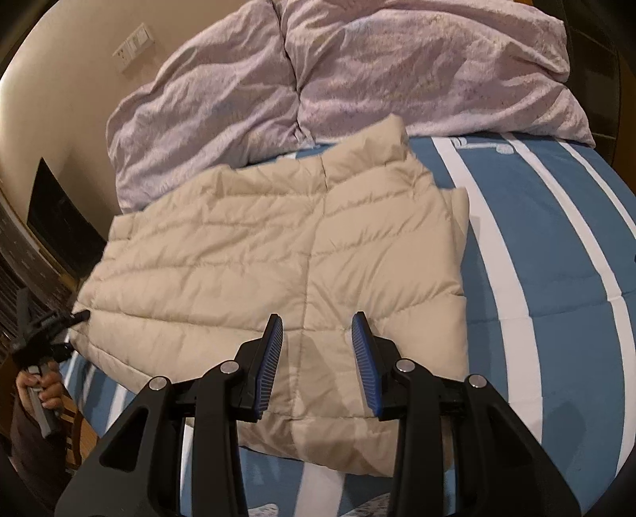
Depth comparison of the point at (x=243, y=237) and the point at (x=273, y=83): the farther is the point at (x=273, y=83).
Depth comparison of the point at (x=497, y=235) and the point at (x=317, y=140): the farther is the point at (x=317, y=140).
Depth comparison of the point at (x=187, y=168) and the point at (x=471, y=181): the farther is the point at (x=187, y=168).
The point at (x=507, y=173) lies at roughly 23 cm from the camera.
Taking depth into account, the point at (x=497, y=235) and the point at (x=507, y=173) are 12 cm apart.
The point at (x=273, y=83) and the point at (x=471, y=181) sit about 39 cm from each other.
